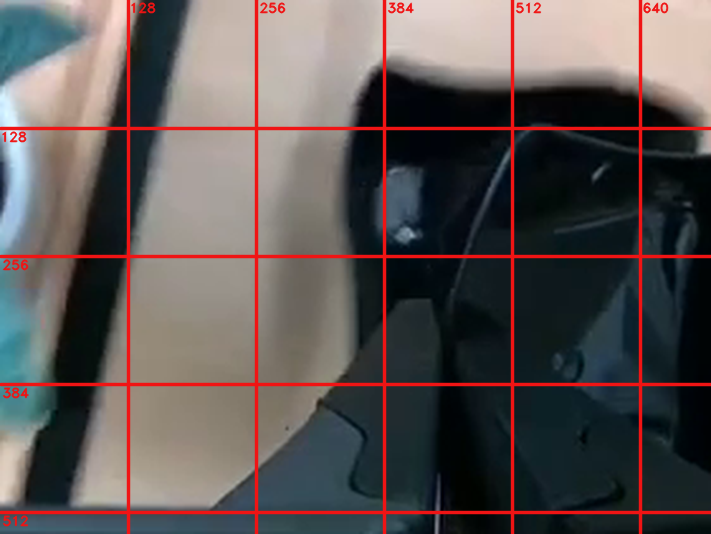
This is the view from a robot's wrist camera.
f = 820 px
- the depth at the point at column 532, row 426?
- 72 mm
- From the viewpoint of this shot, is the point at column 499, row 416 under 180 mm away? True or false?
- True
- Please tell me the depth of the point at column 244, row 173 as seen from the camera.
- 209 mm
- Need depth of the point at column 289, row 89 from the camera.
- 212 mm
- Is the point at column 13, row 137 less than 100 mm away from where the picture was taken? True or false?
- False
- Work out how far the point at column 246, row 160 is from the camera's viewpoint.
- 209 mm
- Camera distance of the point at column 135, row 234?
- 201 mm
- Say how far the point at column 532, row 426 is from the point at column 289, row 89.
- 156 mm
